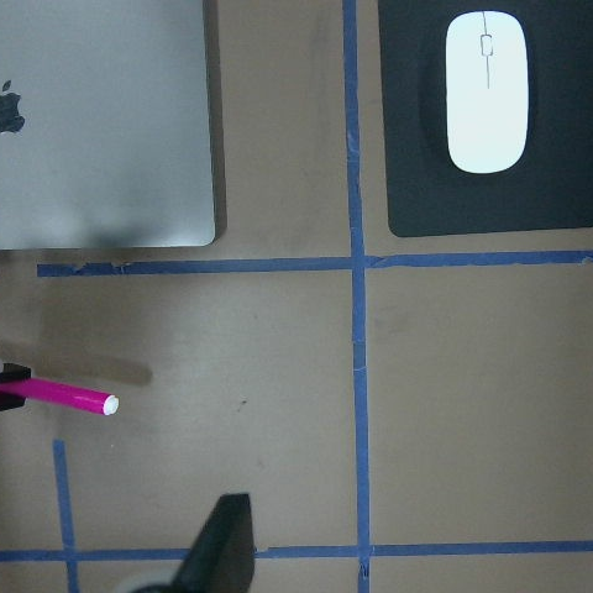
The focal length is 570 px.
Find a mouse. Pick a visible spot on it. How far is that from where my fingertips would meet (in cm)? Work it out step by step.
Where the fingertips would meet: pixel (422, 503), depth ≈ 16.0 cm
Mouse: pixel (486, 40), depth ≈ 40.1 cm
Ahead = object depth - fingertip depth = 40.1 - 16.0 = 24.1 cm
Right of the fingertips ≈ 6.2 cm
Down from the fingertips ≈ -23.7 cm
Straight-line distance = √(ahead² + right² + down²) = √(24.1² + 6.2² + (-23.7)²) = 34.4 cm
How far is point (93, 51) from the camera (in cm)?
41.6
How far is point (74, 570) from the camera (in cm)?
48.1
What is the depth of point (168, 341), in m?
0.45
